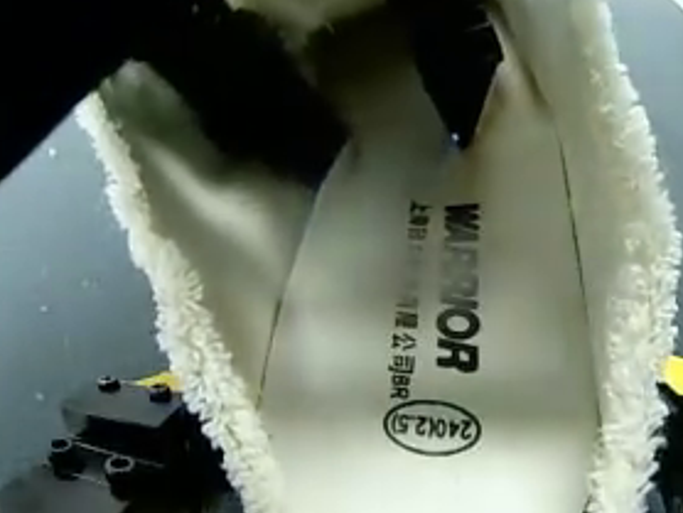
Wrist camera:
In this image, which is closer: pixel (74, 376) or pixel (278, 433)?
Pixel (278, 433).

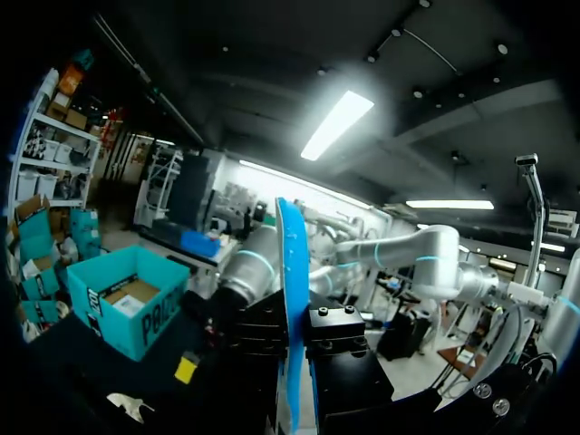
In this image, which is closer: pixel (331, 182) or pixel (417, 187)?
Pixel (417, 187).

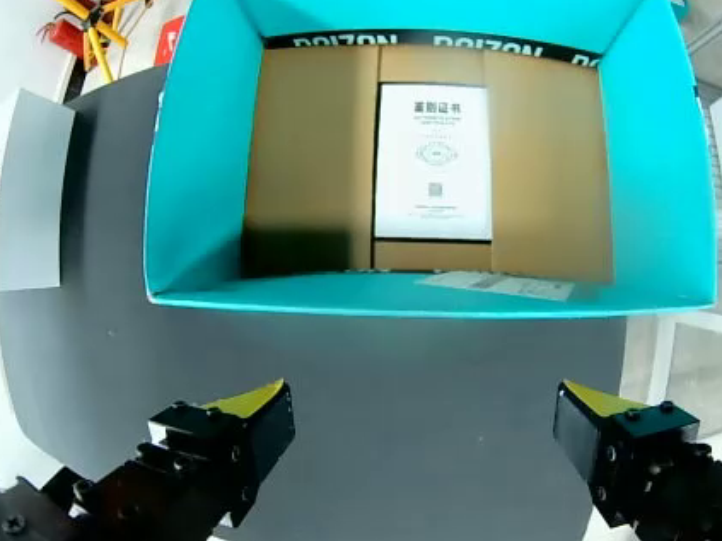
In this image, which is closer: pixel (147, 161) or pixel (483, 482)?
Pixel (483, 482).

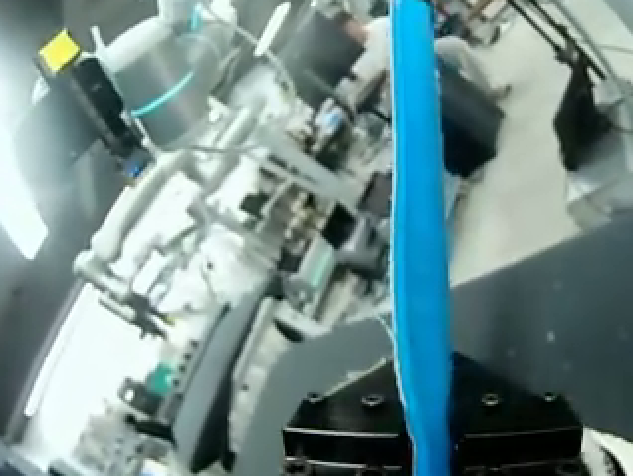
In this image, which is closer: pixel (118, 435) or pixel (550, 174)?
Pixel (550, 174).

